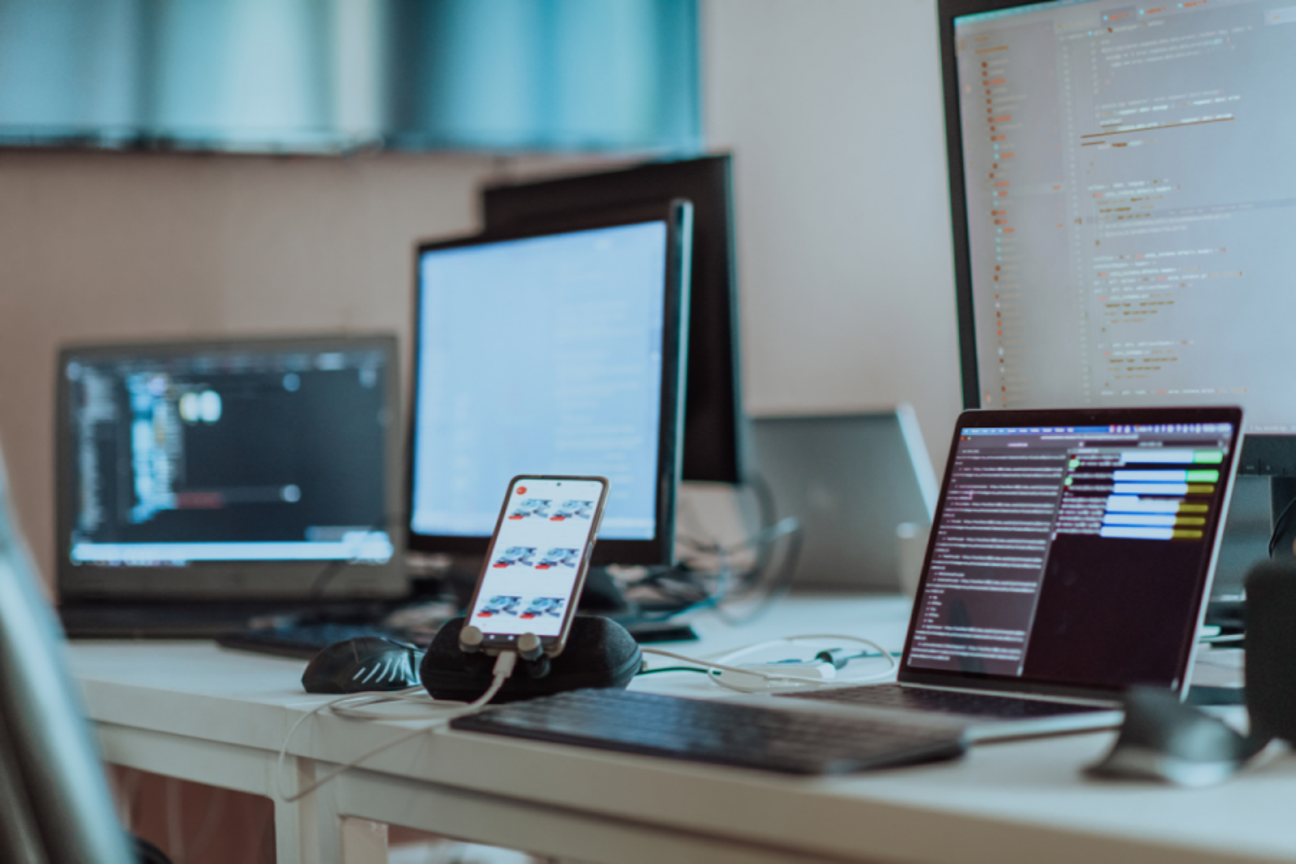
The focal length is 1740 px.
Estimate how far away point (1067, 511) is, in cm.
120.1
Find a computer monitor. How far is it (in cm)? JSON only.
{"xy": [550, 378], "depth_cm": 160.5}
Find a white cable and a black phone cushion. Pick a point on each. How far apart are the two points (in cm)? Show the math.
White cable: pixel (365, 700), depth ~ 122.5 cm
Black phone cushion: pixel (563, 673), depth ~ 120.4 cm
Gap in the image plane ~ 14.3 cm
Depth gap = 122.5 - 120.4 = 2.1 cm
Distance = sqrt(gap in the image plane**2 + depth gap**2) = sqrt(14.3**2 + 2.1**2) = 14.5 cm
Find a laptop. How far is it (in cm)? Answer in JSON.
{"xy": [1064, 568], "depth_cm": 118.5}
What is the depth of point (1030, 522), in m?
1.214
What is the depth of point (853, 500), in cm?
203.8
